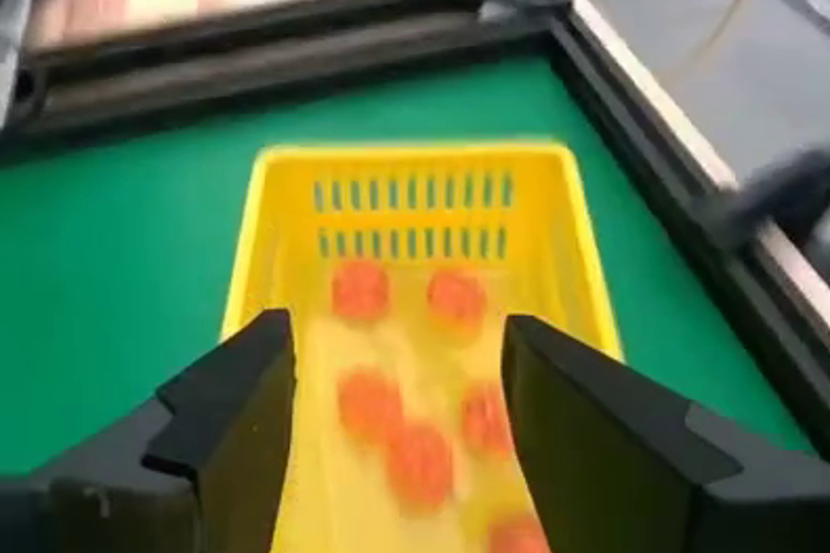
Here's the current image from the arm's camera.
State the distance between the gripper fingertips and the yellow tray at [421, 333]. [cm] Roughly is fine. Just the number.
15
